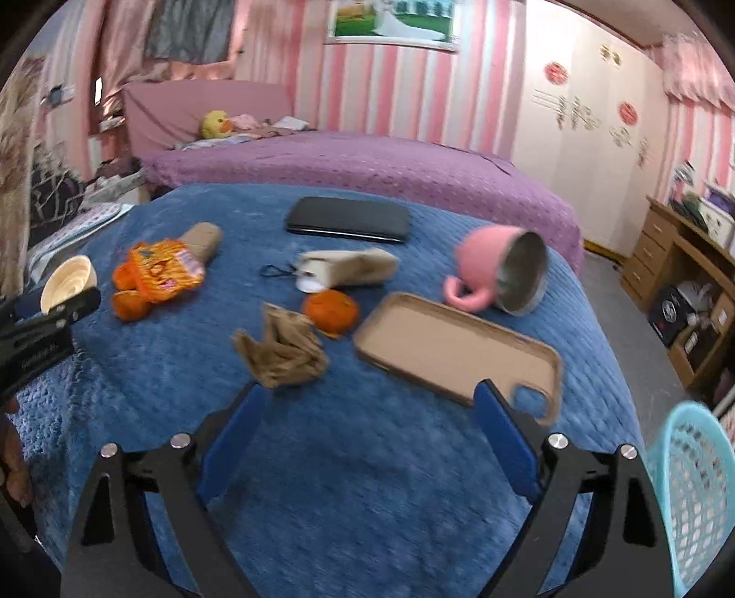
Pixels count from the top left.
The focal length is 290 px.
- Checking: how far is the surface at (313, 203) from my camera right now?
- 36.3 centimeters
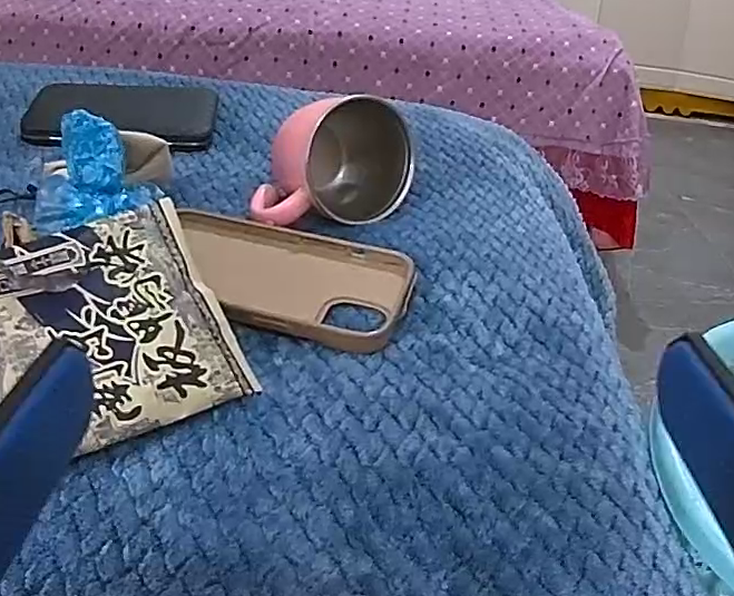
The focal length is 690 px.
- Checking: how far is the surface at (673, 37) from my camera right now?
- 233.6 centimeters
